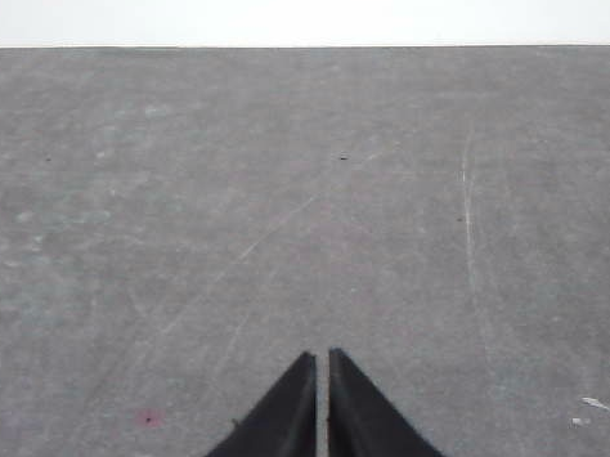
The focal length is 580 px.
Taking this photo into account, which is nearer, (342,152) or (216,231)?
(216,231)

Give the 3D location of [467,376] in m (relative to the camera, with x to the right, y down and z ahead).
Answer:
(0.076, 0.069, 0.268)

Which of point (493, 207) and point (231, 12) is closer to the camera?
point (493, 207)

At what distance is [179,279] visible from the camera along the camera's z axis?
330 mm

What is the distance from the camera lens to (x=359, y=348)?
28.4 centimetres

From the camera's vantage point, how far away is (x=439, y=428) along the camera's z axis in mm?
245

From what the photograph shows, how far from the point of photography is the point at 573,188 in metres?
0.41

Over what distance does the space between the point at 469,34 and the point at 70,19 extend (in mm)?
460

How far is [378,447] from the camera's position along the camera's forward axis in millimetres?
84

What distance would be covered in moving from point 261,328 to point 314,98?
1.044ft

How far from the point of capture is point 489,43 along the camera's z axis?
68.9 centimetres

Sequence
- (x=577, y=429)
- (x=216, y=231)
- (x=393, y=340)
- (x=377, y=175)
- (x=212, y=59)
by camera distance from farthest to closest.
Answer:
(x=212, y=59)
(x=377, y=175)
(x=216, y=231)
(x=393, y=340)
(x=577, y=429)

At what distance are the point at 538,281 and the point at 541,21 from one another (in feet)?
1.53

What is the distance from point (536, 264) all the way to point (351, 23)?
0.43 m

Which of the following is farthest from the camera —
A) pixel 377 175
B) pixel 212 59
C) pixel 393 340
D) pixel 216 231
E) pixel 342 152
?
pixel 212 59

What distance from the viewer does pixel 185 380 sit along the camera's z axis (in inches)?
10.59

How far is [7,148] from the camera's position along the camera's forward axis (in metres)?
0.47

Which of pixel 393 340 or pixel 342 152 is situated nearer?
pixel 393 340

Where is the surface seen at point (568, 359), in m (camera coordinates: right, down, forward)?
(0.126, 0.063, 0.276)

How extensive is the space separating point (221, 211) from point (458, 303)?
167mm

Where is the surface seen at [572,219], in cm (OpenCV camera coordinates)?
(17.4, -0.6, 37.7)

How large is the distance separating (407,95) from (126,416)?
415 mm

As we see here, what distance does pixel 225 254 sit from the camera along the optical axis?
349 millimetres
